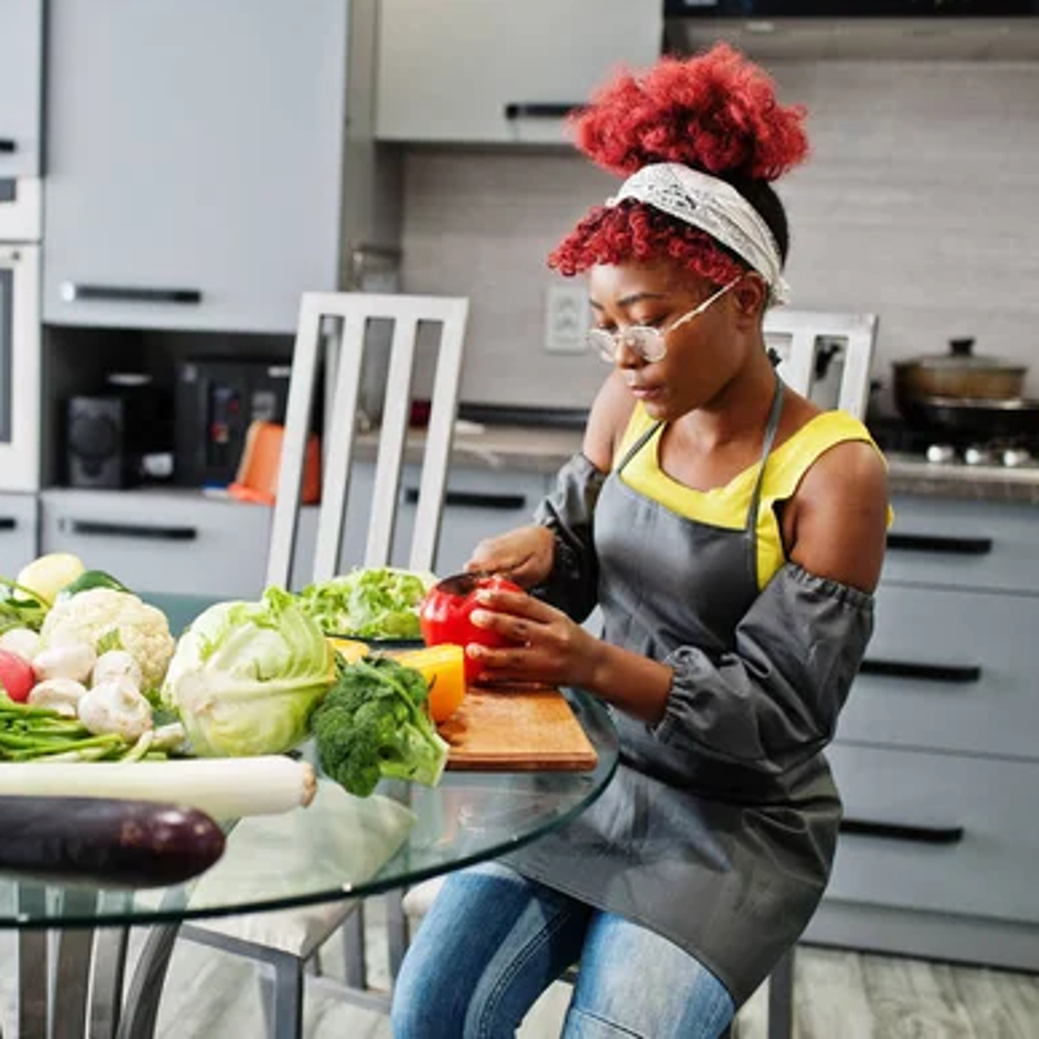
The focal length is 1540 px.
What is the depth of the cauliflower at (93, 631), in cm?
136.8
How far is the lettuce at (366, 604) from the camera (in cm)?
165.3
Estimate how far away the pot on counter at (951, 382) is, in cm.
293.9
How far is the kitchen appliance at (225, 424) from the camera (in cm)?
305.3
